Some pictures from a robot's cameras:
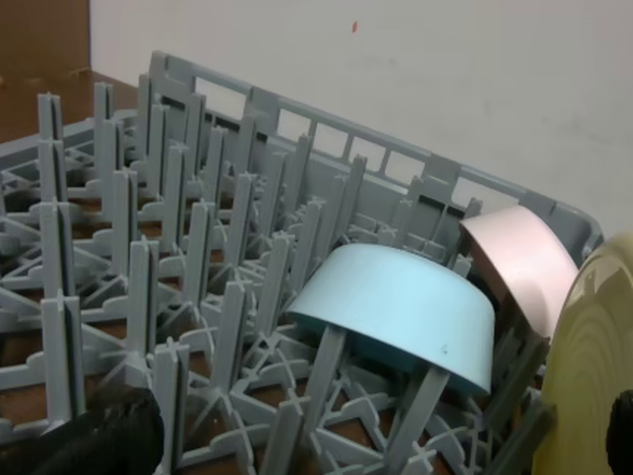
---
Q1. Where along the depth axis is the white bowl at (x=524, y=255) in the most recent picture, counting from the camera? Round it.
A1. 30 centimetres.

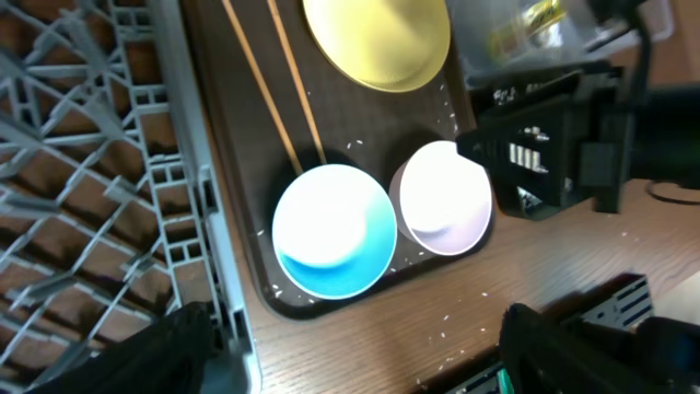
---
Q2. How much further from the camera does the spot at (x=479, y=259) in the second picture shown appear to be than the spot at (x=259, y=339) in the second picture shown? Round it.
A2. 12 centimetres.

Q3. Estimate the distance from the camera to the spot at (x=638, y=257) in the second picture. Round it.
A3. 59 centimetres.

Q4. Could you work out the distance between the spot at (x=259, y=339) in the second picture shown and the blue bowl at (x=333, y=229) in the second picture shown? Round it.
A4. 12 centimetres.

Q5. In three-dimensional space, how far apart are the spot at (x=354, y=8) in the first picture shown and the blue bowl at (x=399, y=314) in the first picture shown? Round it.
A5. 45 centimetres.

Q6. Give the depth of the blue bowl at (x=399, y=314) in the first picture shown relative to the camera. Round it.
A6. 21 centimetres.

